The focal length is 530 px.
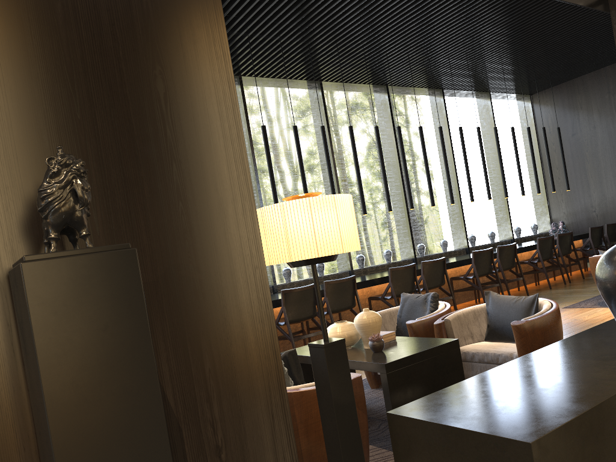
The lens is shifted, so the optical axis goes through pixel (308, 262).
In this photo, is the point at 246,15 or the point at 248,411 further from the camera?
the point at 246,15

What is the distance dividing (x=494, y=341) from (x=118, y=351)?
299 cm

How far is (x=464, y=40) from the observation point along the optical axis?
798 centimetres

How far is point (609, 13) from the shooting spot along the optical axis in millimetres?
7830

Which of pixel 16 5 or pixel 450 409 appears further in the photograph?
pixel 450 409

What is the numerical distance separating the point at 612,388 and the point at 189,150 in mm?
1577

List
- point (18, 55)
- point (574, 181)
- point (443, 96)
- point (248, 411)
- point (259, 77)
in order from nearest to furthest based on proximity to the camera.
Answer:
point (18, 55), point (248, 411), point (259, 77), point (443, 96), point (574, 181)

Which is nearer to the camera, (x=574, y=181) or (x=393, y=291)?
(x=393, y=291)

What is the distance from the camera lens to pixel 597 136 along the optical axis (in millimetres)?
11092

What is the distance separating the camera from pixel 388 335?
10.8 ft

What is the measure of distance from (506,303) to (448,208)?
7.06m

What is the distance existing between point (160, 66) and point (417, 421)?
4.58ft

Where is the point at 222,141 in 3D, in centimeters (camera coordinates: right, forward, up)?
(-27, 169, 38)

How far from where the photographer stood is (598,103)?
10985 mm

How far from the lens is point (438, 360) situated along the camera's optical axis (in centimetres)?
292

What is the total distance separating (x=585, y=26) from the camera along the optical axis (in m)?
8.23

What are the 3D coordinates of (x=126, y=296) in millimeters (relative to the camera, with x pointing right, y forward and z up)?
(-407, 1196, -77)

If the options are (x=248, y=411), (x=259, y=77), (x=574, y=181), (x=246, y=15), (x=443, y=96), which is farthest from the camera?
(x=574, y=181)

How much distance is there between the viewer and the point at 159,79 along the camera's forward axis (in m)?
1.59

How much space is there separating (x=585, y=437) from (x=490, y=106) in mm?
10877

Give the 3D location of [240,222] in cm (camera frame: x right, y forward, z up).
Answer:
(-22, 170, 13)

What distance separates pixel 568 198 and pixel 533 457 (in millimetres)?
11718

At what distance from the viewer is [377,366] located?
2.75 meters
